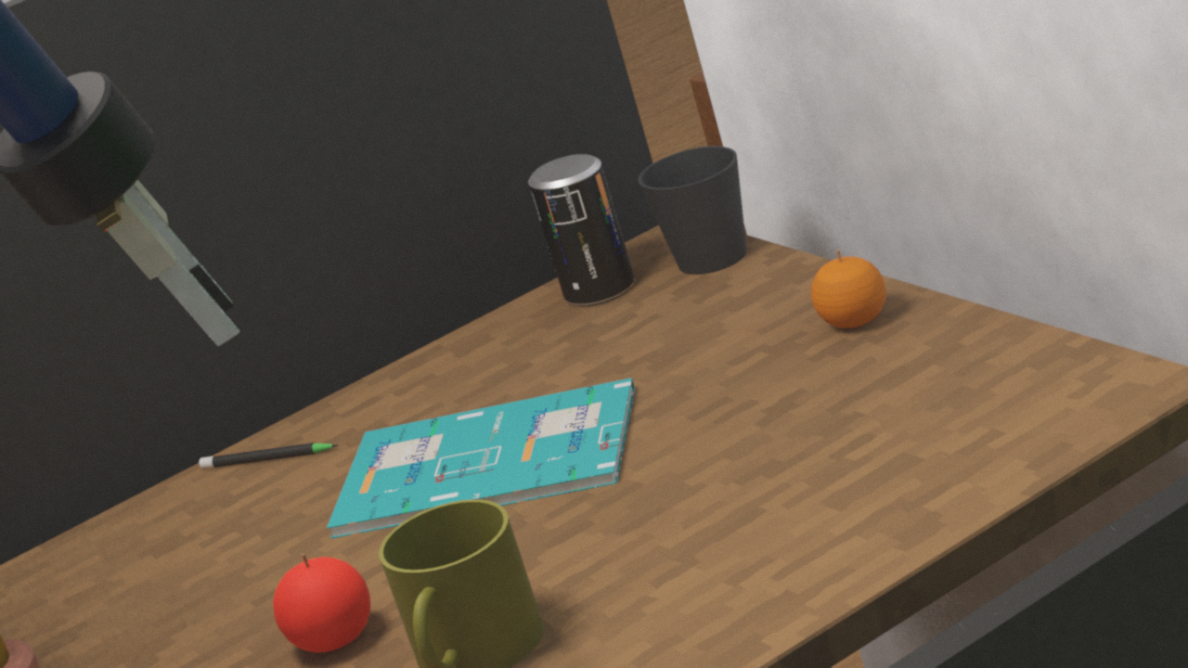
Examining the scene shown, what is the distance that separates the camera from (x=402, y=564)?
160.0 centimetres

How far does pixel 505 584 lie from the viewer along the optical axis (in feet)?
5.092

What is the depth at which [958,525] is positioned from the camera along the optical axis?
61.87 inches

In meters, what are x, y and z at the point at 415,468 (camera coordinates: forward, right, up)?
(1.855, -0.141, -0.106)

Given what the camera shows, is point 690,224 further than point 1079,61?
Yes

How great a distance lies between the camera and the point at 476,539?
1.616 m

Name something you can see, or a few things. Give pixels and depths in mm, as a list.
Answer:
- mug (466, 593): 1537 mm
- book (486, 456): 1838 mm

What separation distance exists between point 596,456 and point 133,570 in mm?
383

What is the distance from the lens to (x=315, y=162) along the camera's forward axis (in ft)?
6.731

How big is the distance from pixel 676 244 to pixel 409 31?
30.2 cm

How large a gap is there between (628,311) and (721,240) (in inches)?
4.06

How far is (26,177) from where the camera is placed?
1.240m

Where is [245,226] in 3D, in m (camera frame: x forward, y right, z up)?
(2.029, -0.301, 0.093)

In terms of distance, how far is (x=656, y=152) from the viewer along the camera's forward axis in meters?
4.840

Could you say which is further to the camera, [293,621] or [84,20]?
[84,20]

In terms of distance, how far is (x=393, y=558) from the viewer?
1.591 metres

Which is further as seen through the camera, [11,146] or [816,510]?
[816,510]

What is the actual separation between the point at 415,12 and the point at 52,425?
1.569ft
